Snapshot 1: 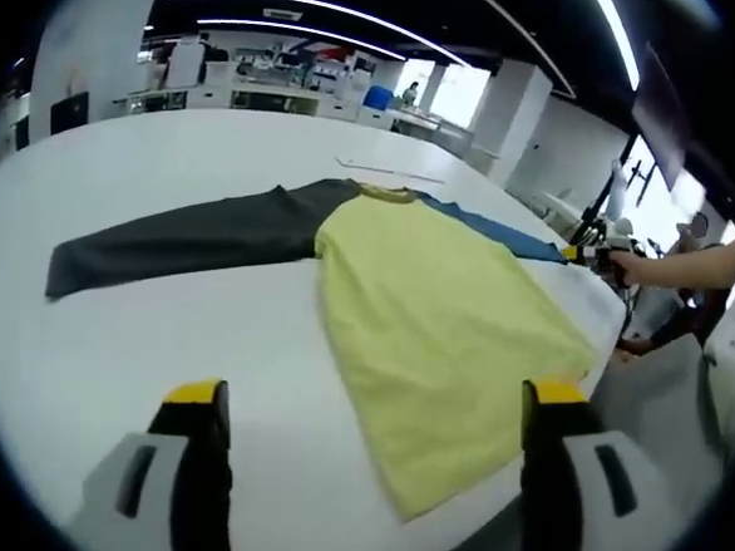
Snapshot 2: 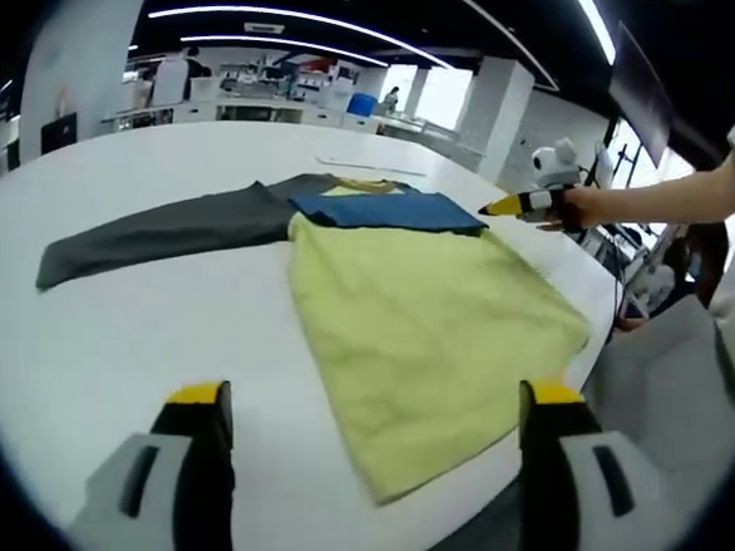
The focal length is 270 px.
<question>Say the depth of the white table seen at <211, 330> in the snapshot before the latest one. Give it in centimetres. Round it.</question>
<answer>approximately 17 centimeters</answer>
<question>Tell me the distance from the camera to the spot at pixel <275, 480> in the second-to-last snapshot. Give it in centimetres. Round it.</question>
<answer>approximately 11 centimeters</answer>
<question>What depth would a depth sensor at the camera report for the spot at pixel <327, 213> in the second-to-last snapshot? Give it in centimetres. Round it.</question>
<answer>approximately 33 centimeters</answer>
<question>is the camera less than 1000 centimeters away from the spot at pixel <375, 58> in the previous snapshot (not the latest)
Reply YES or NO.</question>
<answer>YES</answer>
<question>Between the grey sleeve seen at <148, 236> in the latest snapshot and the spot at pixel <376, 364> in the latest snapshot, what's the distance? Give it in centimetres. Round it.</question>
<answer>approximately 26 centimeters</answer>
